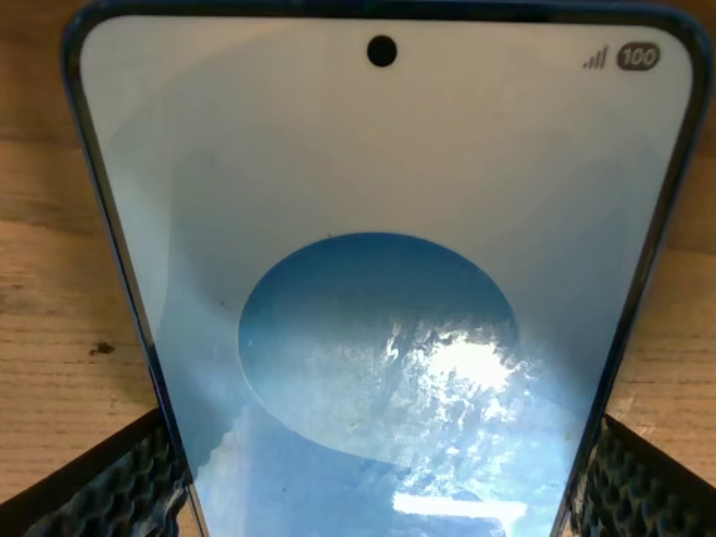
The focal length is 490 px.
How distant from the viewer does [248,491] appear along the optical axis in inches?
3.63

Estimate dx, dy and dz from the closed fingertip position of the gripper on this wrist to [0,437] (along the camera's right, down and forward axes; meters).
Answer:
(-0.077, 0.001, 0.007)

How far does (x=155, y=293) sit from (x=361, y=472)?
47mm

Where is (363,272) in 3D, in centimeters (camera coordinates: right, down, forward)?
(0.1, 0.1, 6.8)

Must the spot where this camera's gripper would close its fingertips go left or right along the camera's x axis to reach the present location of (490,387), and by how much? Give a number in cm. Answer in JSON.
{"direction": "right", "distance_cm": 1.7}

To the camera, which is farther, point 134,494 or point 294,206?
point 134,494

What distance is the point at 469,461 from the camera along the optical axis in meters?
0.084

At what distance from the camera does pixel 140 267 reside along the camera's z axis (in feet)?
0.232

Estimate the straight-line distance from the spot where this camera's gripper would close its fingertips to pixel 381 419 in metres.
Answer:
0.017

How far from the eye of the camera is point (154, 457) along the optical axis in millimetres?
90

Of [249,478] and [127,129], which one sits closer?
[127,129]

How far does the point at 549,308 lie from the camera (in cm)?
6.9

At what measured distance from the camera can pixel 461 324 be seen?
71 millimetres

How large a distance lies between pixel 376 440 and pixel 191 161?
0.053 metres

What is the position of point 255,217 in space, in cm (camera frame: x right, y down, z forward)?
(-1.3, -0.7, 6.5)

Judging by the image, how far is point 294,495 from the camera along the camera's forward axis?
9.1cm

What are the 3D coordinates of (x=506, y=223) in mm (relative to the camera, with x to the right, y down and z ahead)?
(20, -6, 63)

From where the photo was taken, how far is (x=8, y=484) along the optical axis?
0.110 metres

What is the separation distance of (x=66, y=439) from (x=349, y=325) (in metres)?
0.071

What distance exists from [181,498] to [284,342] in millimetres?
47

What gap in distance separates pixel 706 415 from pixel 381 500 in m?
0.065

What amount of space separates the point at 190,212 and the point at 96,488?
0.044 metres

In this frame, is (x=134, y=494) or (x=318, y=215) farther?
(x=134, y=494)

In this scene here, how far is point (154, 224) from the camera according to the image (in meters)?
0.067
